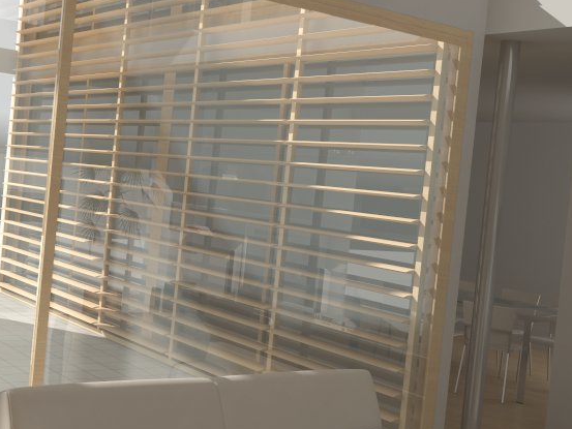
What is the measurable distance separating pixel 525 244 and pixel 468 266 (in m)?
0.94

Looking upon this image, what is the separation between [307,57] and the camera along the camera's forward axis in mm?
4905

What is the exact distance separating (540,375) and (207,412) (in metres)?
6.43

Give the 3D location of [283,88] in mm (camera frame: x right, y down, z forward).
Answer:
(-12, -663, 4826)

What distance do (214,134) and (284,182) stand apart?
0.52 m

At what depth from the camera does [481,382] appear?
5.92m

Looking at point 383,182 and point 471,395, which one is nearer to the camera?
point 383,182

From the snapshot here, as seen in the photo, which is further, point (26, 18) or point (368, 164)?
point (368, 164)

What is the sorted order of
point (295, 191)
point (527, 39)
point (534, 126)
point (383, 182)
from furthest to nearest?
point (534, 126) > point (527, 39) > point (383, 182) > point (295, 191)

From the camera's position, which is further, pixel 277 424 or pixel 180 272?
pixel 180 272

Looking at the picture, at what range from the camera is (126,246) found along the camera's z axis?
4.33 metres

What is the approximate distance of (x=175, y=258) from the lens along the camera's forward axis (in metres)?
4.50

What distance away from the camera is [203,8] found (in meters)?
4.48

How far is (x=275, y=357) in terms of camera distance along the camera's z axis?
16.2 ft

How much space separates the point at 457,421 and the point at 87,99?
4.22 meters

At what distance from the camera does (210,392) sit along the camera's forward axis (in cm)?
370

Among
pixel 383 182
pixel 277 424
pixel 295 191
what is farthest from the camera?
pixel 383 182

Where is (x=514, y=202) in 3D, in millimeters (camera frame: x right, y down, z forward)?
(2816, -154, 11543)

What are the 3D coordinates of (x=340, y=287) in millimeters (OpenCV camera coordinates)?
(306, 413, 5194)

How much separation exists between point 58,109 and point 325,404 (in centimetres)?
176

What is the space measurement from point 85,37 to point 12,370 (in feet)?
5.04

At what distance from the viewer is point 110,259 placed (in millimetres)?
4278

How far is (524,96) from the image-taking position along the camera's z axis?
346 inches
